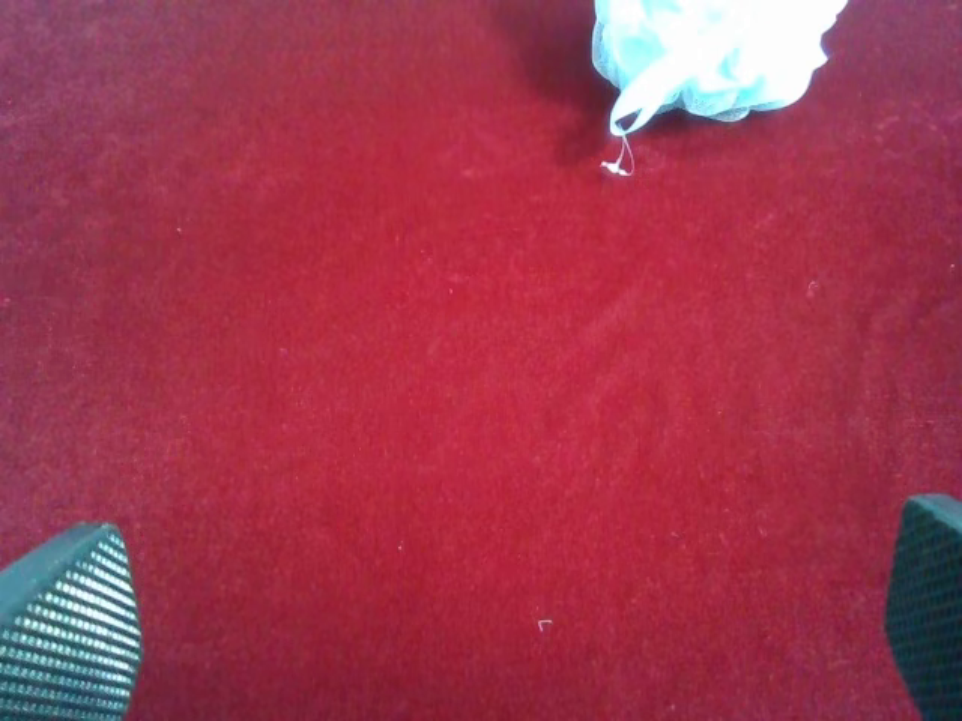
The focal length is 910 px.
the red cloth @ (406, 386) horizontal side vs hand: left
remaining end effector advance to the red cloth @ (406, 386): 11.0 in
